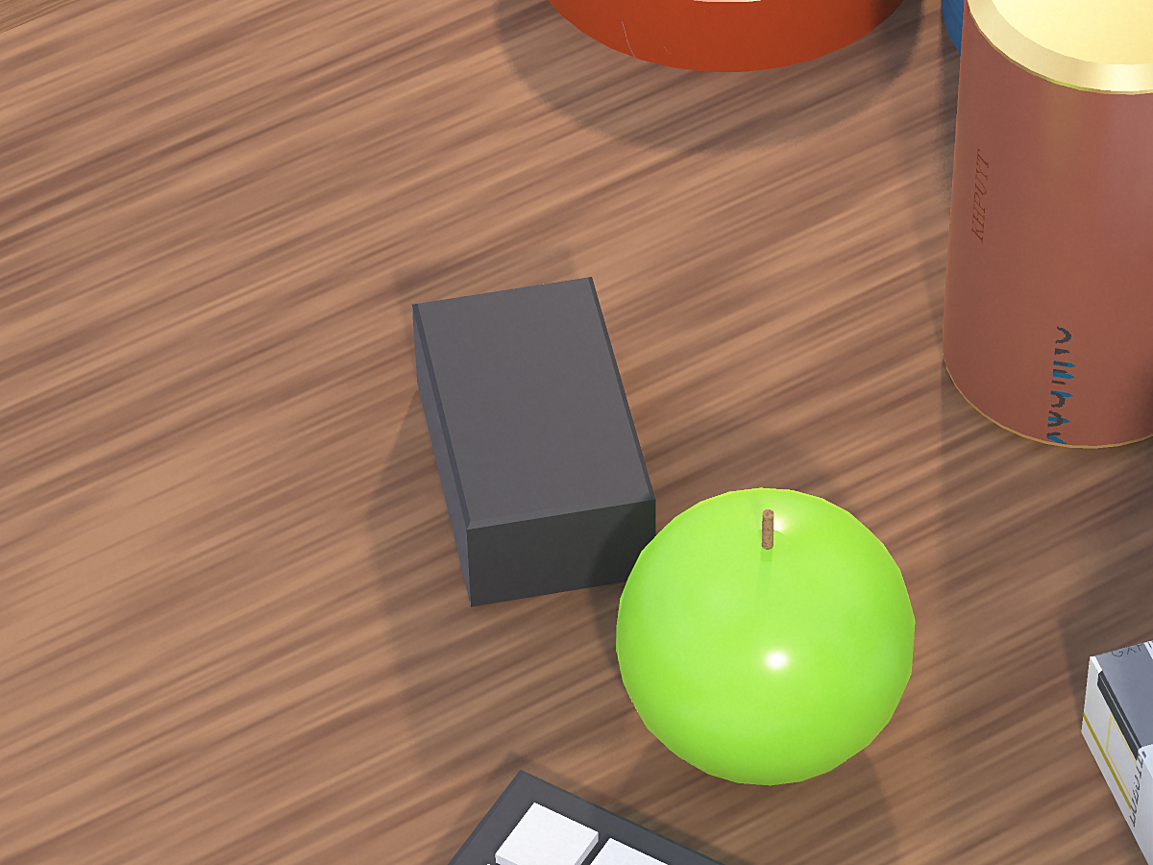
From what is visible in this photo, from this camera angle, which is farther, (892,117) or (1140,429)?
(892,117)

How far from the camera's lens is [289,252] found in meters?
1.040

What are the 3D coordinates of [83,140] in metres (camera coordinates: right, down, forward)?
(-0.126, -0.075, 1.069)

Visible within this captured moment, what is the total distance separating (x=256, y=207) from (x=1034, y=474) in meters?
0.211

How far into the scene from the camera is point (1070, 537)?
0.971m

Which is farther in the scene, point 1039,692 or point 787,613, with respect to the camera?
point 1039,692

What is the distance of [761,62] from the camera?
1.081 meters

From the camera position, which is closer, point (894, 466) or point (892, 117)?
point (894, 466)

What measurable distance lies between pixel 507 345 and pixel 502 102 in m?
0.119

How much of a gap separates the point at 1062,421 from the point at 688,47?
0.162 meters

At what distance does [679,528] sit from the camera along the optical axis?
90.3 centimetres

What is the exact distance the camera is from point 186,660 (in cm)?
95.1

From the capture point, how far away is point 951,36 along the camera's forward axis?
1.088 m

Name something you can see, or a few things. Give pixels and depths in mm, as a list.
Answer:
- block [532, 440]: 956 mm

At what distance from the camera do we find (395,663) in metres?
0.949

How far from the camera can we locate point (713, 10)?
1.067m

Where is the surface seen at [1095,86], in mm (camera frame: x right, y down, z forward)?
(112, -75, 902)

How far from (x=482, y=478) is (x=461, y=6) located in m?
0.197
